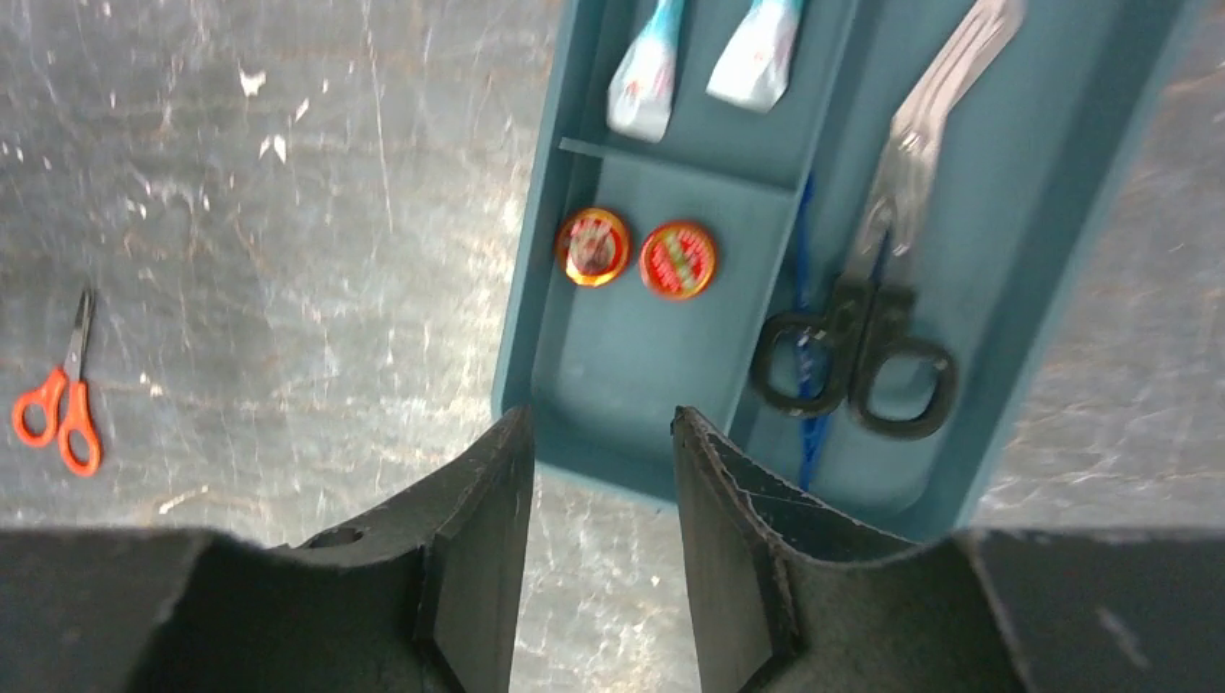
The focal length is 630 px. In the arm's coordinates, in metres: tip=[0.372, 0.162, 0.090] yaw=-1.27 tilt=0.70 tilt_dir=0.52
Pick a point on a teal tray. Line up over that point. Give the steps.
Teal tray: at (621, 390)
Spot straight below the gripper: (645, 350)
Error right in the picture ≈ -0.008 m
Error up in the picture ≈ -0.016 m
Picture right, in the arm's axes = (cos(yaw), sin(yaw)) = (cos(-1.27), sin(-1.27)) = (0.296, -0.955)
Picture up, in the arm's axes = (-sin(yaw), cos(yaw)) = (0.955, 0.296)
Move = error right * picture right + error up * picture up = -0.008 * (0.296, -0.955) + (-0.016) * (0.955, 0.296) = (-0.018, 0.003) m
Target = tip + move = (0.372, 0.162) + (-0.018, 0.003) = (0.354, 0.165) m
Length of the move = sqrt((-0.018)^2 + 0.003^2) = 0.018 m
Already lined up (within 0.02 m)? 0.018 < 0.02, so yes
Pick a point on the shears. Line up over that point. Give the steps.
Shears: at (918, 129)
Spot straight below the gripper: (645, 350)
Error right in the picture ≈ 0.083 m
Error up in the picture ≈ 0.073 m
Picture right, in the arm's axes = (cos(yaw), sin(yaw)) = (cos(-1.27), sin(-1.27)) = (0.296, -0.955)
Picture up, in the arm's axes = (-sin(yaw), cos(yaw)) = (0.955, 0.296)
Move = error right * picture right + error up * picture up = 0.083 * (0.296, -0.955) + 0.073 * (0.955, 0.296) = (0.094, -0.058) m
Target = tip + move = (0.372, 0.162) + (0.094, -0.058) = (0.466, 0.104) m
Length of the move = sqrt(0.094^2 + (-0.058)^2) = 0.110 m
Already lined up (within 0.02 m)? 0.110 >= 0.02, so no
